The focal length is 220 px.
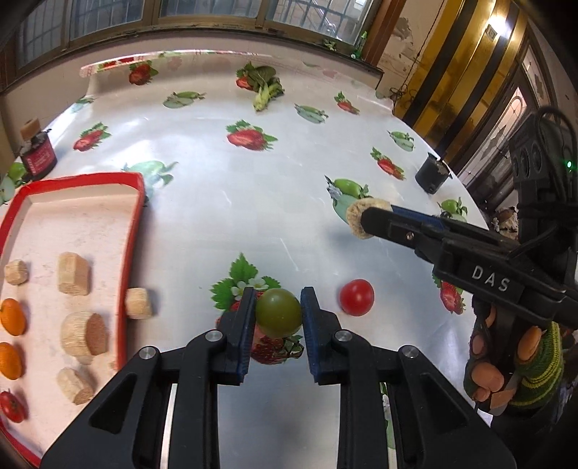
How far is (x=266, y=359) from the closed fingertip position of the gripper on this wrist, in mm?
63

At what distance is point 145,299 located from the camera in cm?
13.3

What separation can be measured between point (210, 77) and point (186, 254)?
1.489 feet

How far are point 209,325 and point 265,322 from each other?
69 millimetres

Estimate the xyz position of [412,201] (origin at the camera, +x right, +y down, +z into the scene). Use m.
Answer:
(0.231, -0.060, 0.329)

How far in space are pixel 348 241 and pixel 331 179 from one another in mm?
101

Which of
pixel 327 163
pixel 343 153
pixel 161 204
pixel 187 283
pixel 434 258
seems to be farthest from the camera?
pixel 343 153

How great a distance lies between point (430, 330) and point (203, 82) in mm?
614

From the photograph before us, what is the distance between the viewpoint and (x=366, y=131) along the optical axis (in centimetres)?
44.7

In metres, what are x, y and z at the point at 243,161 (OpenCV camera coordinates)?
(-0.043, -0.096, 0.270)

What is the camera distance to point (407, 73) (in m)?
0.958

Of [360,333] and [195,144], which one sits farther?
[195,144]

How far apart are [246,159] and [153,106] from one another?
247 mm

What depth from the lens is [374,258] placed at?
0.233 meters

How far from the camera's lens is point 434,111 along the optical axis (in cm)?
93.8

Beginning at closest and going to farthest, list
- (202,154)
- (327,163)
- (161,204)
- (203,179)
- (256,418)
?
1. (256,418)
2. (161,204)
3. (203,179)
4. (202,154)
5. (327,163)

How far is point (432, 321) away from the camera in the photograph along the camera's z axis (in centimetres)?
20.3

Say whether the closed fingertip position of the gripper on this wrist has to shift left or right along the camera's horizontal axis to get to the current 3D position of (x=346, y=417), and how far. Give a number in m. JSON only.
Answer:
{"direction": "right", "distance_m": 0.019}

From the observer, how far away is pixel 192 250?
186mm

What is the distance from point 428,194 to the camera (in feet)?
1.209

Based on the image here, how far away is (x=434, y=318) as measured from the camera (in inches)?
8.10

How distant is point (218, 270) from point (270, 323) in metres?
0.089

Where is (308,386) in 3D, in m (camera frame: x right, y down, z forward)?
(0.024, 0.117, 0.144)

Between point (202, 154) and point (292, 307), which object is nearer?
point (292, 307)

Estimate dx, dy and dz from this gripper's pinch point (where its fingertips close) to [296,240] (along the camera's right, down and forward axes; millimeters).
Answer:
(19, -31, 90)

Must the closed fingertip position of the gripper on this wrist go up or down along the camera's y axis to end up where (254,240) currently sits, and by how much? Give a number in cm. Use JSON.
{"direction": "up", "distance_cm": 3.1}

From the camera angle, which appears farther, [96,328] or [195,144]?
[195,144]
